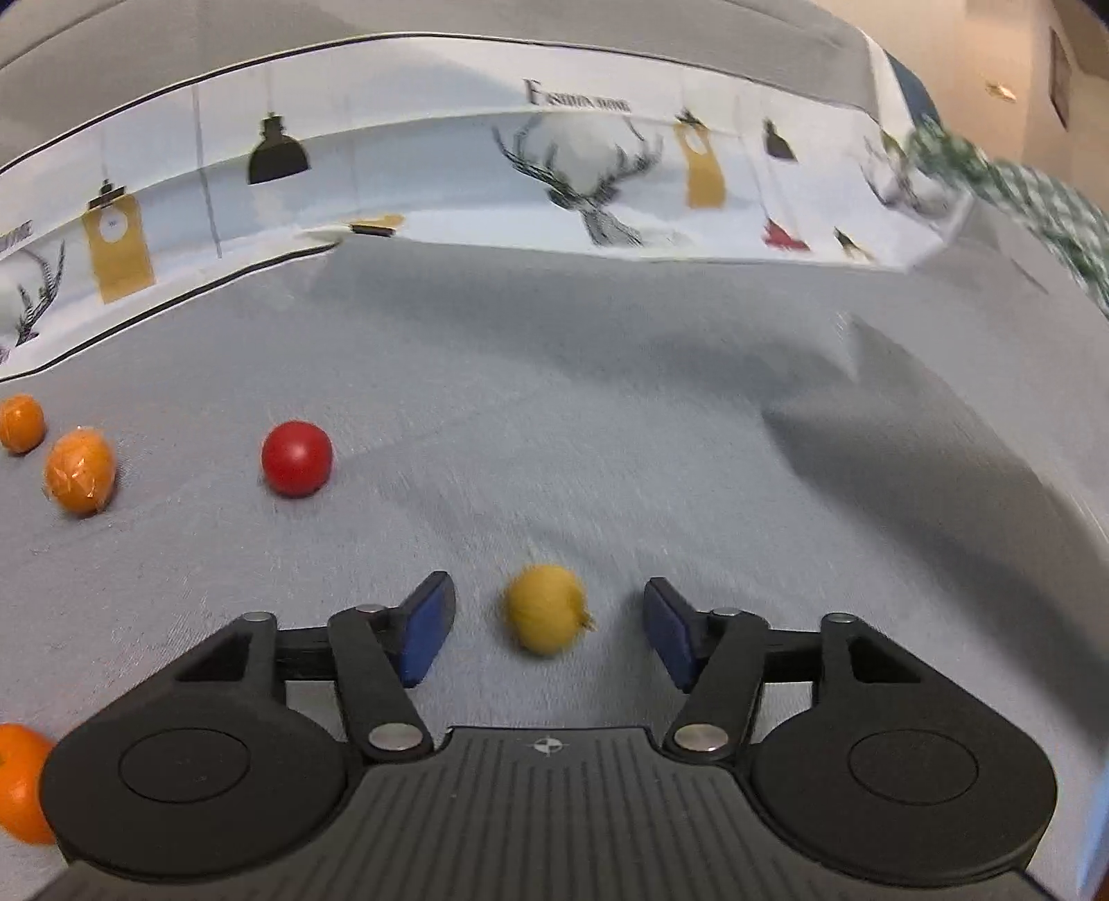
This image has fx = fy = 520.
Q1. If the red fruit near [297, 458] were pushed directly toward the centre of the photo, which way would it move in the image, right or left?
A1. right

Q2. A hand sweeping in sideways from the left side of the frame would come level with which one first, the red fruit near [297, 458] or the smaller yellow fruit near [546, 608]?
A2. the red fruit

